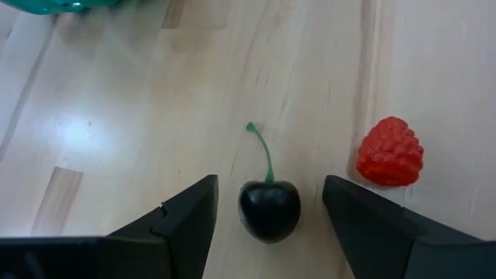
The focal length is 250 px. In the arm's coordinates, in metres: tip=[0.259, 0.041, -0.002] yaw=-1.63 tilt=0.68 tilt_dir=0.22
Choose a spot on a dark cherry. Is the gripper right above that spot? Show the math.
Dark cherry: at (269, 210)
Going straight down, the gripper lands at: (273, 185)
Offset right in the picture ≈ 0.000 m
Offset up in the picture ≈ -0.011 m
Picture right, in the arm's axes = (cos(yaw), sin(yaw)) = (cos(-1.63), sin(-1.63)) = (-0.059, -0.998)
Picture up, in the arm's axes = (-sin(yaw), cos(yaw)) = (0.998, -0.059)
Move = offset right × picture right + offset up × picture up = 0.000 × (-0.059, -0.998) + (-0.011) × (0.998, -0.059) = (-0.011, 0.001) m
Goal = tip + move = (0.259, 0.041) + (-0.011, 0.001) = (0.248, 0.042) m
Length of the move = √((-0.011)² + 0.001²) = 0.011 m
Lined up (within 0.02 m)? 0.011 < 0.02, so yes
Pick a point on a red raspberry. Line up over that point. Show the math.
Red raspberry: at (390, 153)
Going straight down, the gripper lands at: (273, 185)
Offset right in the picture ≈ 0.044 m
Offset up in the picture ≈ 0.009 m
Picture right, in the arm's axes = (cos(yaw), sin(yaw)) = (cos(-1.63), sin(-1.63)) = (-0.059, -0.998)
Picture up, in the arm's axes = (-sin(yaw), cos(yaw)) = (0.998, -0.059)
Move = offset right × picture right + offset up × picture up = 0.044 × (-0.059, -0.998) + 0.009 × (0.998, -0.059) = (0.006, -0.044) m
Goal = tip + move = (0.259, 0.041) + (0.006, -0.044) = (0.265, -0.003) m
Length of the move = √(0.006² + (-0.044)²) = 0.044 m
Lined up to begin with (within 0.02 m)? 0.044 ≥ 0.02, so no
